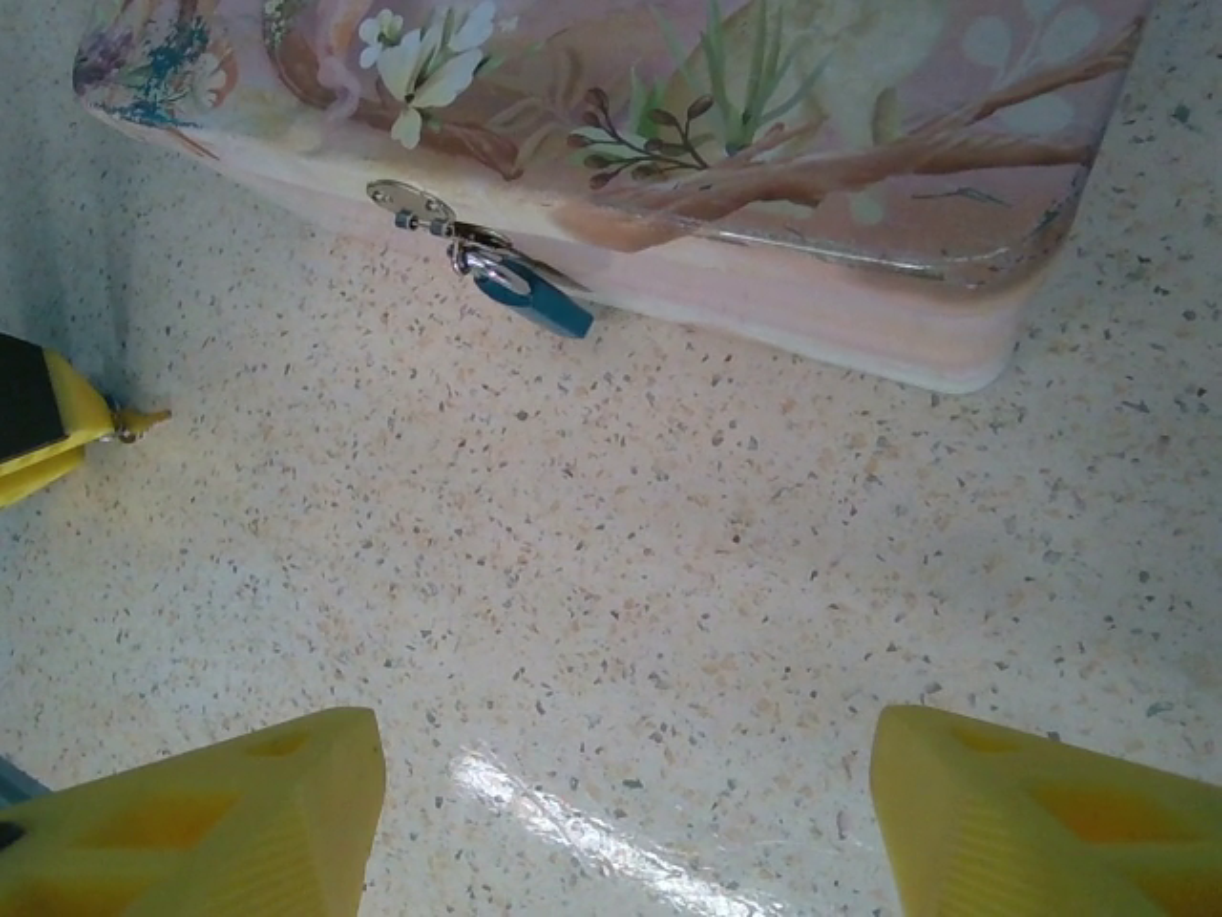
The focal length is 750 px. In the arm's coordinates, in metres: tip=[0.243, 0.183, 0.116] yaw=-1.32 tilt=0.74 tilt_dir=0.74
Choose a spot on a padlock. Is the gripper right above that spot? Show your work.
Padlock: pixel (537, 300)
Spot straight below the gripper: (790, 670)
Offset right in the image ≈ -0.052 m
Offset up in the image ≈ 0.094 m
Image right, in the arm's axes = (cos(yaw), sin(yaw)) = (cos(-1.32), sin(-1.32)) = (0.248, -0.969)
Image up, in the arm's axes = (-sin(yaw), cos(yaw)) = (0.969, 0.248)
Move = offset right × image right + offset up × image up = -0.052 × (0.248, -0.969) + 0.094 × (0.969, 0.248) = (0.078, 0.074) m
New position = tip + move = (0.243, 0.183) + (0.078, 0.074) = (0.321, 0.257) m
Distance to move = √(0.078² + 0.074²) = 0.108 m
Lined up (within 0.02 m)? 0.108 ≥ 0.02, so no
